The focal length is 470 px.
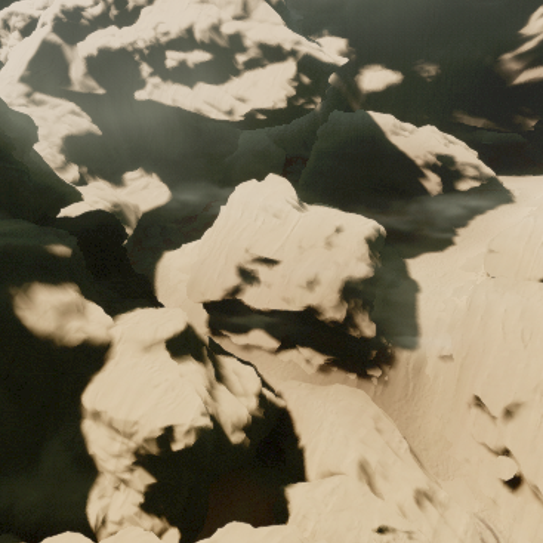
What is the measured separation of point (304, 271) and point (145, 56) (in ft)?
117

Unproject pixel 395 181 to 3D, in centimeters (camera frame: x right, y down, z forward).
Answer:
(1307, -940, 5513)

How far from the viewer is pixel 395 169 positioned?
56200mm

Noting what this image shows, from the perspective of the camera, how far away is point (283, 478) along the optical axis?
2805 centimetres

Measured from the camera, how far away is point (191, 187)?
191 feet

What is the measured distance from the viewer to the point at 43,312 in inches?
845

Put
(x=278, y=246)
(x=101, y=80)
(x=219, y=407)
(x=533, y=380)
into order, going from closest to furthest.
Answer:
(x=219, y=407)
(x=533, y=380)
(x=278, y=246)
(x=101, y=80)

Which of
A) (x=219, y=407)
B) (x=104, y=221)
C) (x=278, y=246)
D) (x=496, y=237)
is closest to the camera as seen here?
(x=219, y=407)

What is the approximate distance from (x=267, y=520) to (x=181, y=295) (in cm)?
2342

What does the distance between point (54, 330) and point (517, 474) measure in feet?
89.7

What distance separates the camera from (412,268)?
156 ft

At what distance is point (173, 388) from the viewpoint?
790 inches

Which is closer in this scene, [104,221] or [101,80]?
[104,221]

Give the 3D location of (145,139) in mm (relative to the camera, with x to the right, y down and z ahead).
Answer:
(-15763, -15916, 59173)

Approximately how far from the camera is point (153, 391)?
1981 cm

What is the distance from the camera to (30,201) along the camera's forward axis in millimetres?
32050

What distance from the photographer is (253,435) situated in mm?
25911

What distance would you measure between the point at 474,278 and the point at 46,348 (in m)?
36.5

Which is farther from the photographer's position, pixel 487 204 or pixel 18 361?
pixel 487 204

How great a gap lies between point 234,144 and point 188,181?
24.5 feet

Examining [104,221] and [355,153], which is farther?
[355,153]

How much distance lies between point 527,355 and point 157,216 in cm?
3870

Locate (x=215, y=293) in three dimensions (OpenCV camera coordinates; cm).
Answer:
(-472, 193, 3827)
